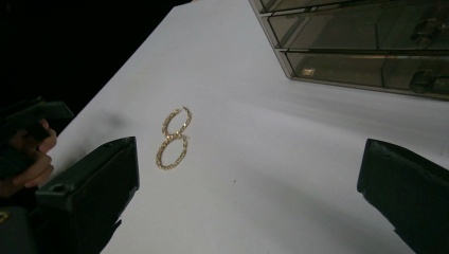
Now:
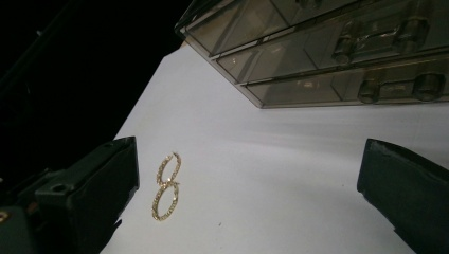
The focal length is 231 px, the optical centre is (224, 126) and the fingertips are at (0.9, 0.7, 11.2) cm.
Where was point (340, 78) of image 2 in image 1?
[390, 63]
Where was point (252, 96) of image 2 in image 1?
[287, 65]
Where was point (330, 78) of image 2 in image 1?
[383, 62]
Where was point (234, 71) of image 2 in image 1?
[279, 34]
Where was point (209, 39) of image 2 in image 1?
out of view
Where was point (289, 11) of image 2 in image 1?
out of view
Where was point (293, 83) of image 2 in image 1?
[338, 59]
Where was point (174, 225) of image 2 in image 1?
[181, 177]
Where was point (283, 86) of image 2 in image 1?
[323, 60]
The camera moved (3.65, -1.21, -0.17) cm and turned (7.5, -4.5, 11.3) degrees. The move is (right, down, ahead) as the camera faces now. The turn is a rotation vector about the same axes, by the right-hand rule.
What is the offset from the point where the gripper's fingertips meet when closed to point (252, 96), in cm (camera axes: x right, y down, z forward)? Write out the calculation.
Match in image 1: (287, 65)
Lens distortion: small
Without the rotation = (287, 65) rotated by (-7.5, 4.5, -11.3) degrees = (294, 83)
Shift in x = 294 - 252 = 42 px
Pixels from centre = 294 - 224 = 70 px
Depth = (focal length · move right - pixels from centre · move ahead) / shift = (231 · 3.65 - 70 · (-0.17)) / 42 = (843.15 - (-11.9)) / 42 = 855.05 / 42 = 20.4 cm
Right of the camera = (x - centre x) · depth / focal length = (252 - 224) · 20.4 / 231 = 2.5 cm
Down from the camera = (y - centre y) · depth / focal length = (96 - 126) · 20.4 / 231 = -2.6 cm
Offset = (right, down, depth) - fingertips = (2.5, -2.6, 20.4) - (0.9, 0.7, 11.2) = (1.6, -3.3, 9.2) cm
If I closed now, would that point be between the fingertips? no
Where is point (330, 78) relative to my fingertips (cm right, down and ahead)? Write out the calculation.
Match in image 1: (383, 62)
Lens distortion: small
Without the rotation = (383, 62) rotated by (-7.5, 4.5, -11.3) degrees = (391, 59)
Shift in x = 391 - 330 = 61 px
Pixels from centre = 391 - 224 = 167 px
Depth = (focal length · move right - pixels from centre · move ahead) / shift = (231 · 3.65 - 167 · (-0.17)) / 61 = (843.15 - (-28.39)) / 61 = 871.54 / 61 = 14.3 cm
Right of the camera = (x - centre x) · depth / focal length = (330 - 224) · 14.3 / 231 = 6.6 cm
Down from the camera = (y - centre y) · depth / focal length = (78 - 126) · 14.3 / 231 = -3.0 cm
Offset = (right, down, depth) - fingertips = (6.6, -3.0, 14.3) - (0.9, 0.7, 11.2) = (5.7, -3.7, 3.1) cm
If I closed now, would that point be between the fingertips? no
